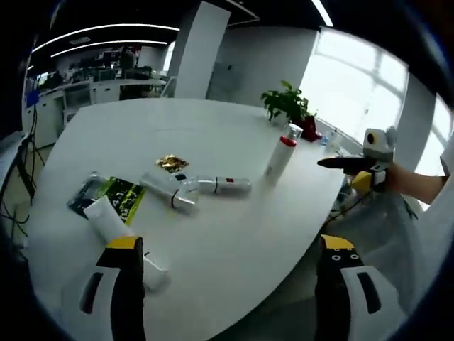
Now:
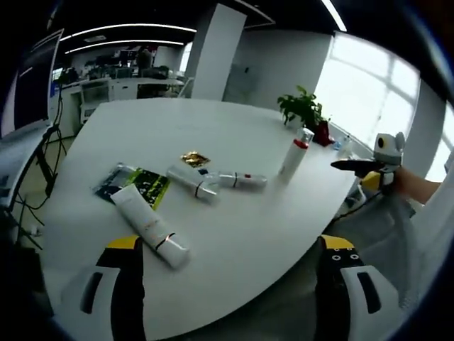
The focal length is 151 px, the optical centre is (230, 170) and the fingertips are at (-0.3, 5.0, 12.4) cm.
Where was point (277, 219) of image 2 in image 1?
[265, 227]
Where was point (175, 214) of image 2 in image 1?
[150, 228]
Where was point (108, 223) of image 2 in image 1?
[83, 240]
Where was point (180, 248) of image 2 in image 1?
[158, 268]
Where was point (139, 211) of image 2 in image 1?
[111, 228]
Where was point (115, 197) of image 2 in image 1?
[88, 211]
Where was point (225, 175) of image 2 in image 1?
[204, 180]
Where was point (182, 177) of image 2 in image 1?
[156, 186]
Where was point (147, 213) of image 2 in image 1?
[119, 229]
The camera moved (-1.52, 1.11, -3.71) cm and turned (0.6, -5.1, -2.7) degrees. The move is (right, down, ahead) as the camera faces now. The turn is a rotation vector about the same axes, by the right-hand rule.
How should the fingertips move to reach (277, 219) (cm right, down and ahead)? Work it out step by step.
Same point in image 1: (265, 227)
Lens distortion: small
With the camera's turn undone = (265, 227) rotated by (-0.6, 5.1, 2.7) degrees = (277, 232)
Parallax in y = 232 - 219 = 13 px
Pixels from centre = 232 - 170 = 62 px
Depth = (focal length · move down - pixels from centre · move ahead) / parallax = (151 · 1.11 - 62 · (-3.71)) / 13 = (167.61 - (-230.02)) / 13 = 397.63 / 13 = 30.6 cm
Right of the camera ≈ 10.2 cm
Down from the camera ≈ 10.7 cm
Offset = (right, down, depth) - fingertips = (10.2, 10.7, 30.6) - (-0.3, 5.0, 12.4) = (10.5, 5.7, 18.2) cm
Is that point where the fingertips would close? no
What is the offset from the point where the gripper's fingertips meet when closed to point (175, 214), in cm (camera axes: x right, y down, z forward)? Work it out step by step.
Same point in image 1: (150, 228)
Lens distortion: too large to triangulate
Estimated depth ≈ 25.6 cm
Right of the camera ≈ -10.0 cm
Down from the camera ≈ 8.0 cm
Offset = (right, down, depth) - fingertips = (-10.0, 8.0, 25.6) - (-0.3, 5.0, 12.4) = (-9.7, 3.0, 13.2) cm
Is that point where the fingertips would close? no
